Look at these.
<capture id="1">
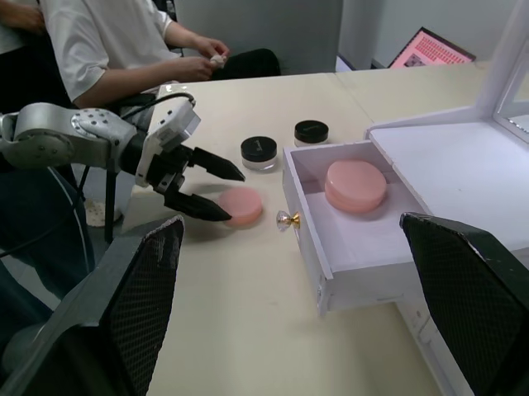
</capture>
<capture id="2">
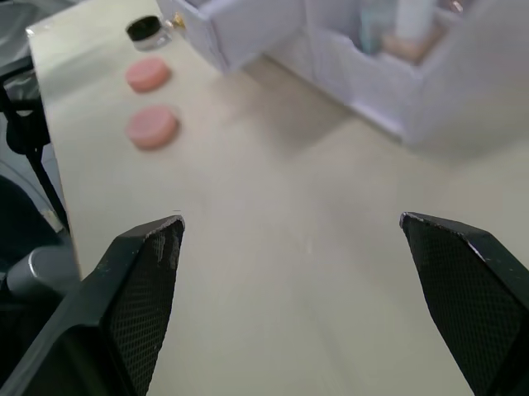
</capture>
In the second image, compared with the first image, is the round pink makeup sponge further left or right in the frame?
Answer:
left
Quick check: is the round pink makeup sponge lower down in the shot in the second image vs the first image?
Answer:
no
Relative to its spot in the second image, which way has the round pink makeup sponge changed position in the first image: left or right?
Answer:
right
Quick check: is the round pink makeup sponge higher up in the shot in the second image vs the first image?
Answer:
yes
